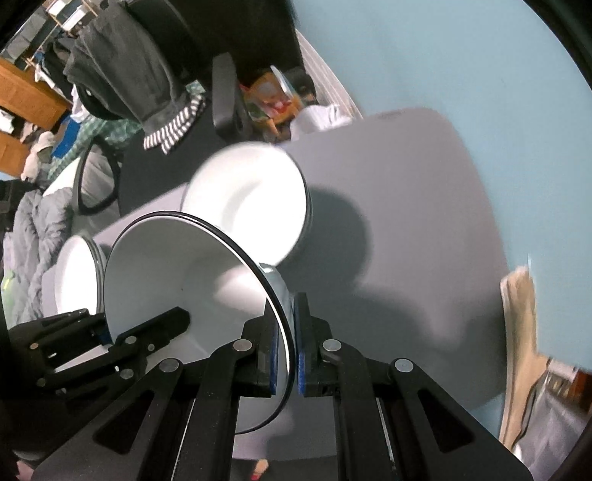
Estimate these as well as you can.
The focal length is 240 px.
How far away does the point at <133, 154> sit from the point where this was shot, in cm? 59.7cm
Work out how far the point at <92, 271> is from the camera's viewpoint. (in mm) 233mm
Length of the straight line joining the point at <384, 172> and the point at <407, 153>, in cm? 3.8cm
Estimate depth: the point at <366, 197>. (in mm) 228mm
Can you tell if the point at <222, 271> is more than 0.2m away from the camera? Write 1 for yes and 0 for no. 0
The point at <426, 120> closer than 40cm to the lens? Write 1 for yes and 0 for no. 1
